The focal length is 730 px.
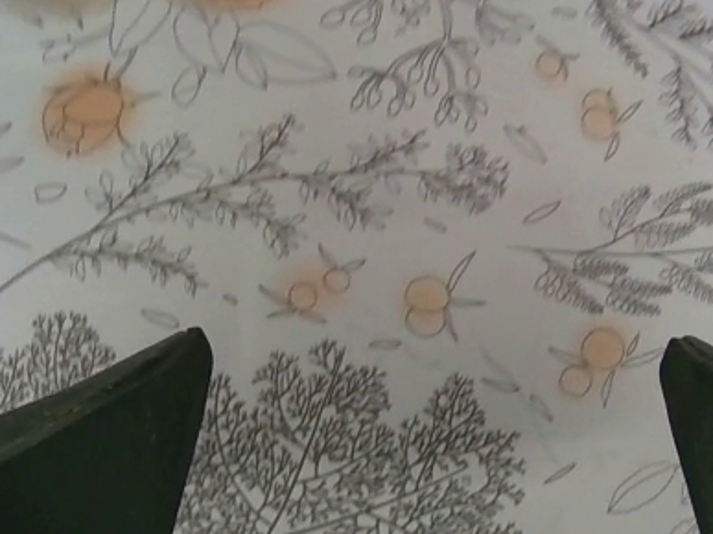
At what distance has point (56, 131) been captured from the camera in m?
0.179

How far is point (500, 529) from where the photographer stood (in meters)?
0.175

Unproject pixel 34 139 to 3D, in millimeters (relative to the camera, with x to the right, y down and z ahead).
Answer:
(-75, -30, 178)

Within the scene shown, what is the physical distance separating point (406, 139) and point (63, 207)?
0.083 metres

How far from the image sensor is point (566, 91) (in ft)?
0.617

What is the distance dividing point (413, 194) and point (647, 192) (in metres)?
0.063

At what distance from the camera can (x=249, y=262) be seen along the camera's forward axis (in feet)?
0.585

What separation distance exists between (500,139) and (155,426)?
0.110 metres

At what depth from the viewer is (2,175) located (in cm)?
17.7

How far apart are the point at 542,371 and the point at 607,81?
8.0 cm

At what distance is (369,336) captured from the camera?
0.178 metres

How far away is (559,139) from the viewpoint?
18.6cm

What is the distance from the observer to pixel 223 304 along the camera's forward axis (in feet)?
0.580

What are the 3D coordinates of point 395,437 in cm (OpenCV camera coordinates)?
(1.0, 4.1, 17.6)

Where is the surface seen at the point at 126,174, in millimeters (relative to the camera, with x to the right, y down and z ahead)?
(-54, -22, 179)

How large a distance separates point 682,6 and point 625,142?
0.044 metres

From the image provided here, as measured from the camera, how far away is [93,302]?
17.5 cm

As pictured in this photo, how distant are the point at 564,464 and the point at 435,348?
4.4 centimetres
